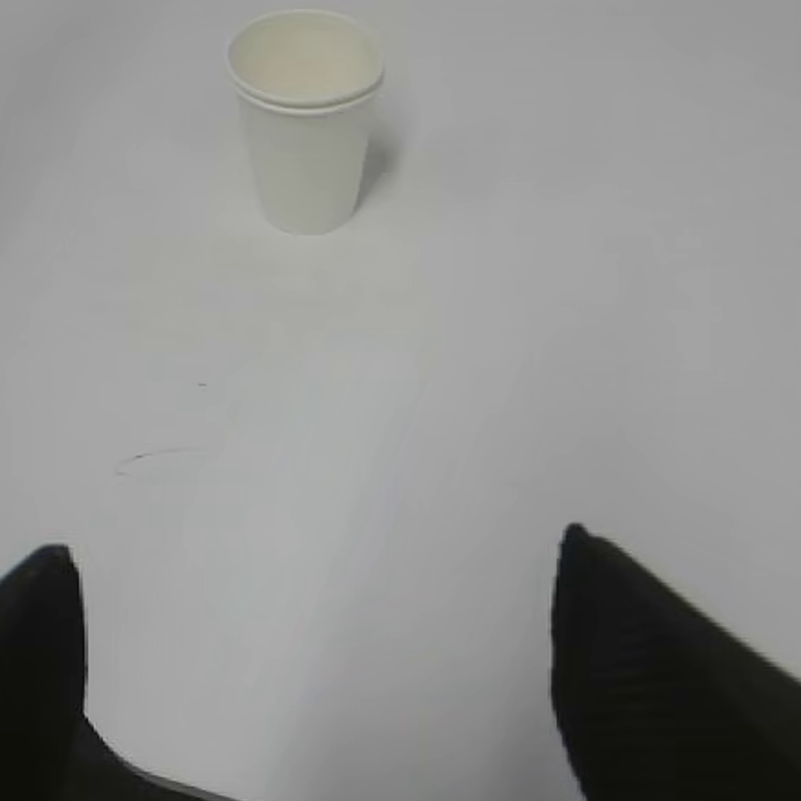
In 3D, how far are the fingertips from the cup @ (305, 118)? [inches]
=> roughly 12.8 in
